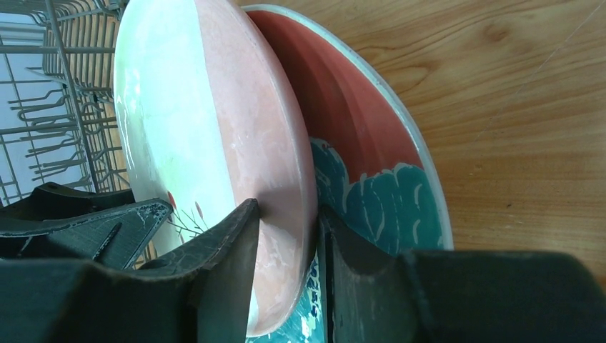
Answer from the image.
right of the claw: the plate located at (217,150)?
nope
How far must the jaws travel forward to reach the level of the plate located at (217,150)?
about 39mm
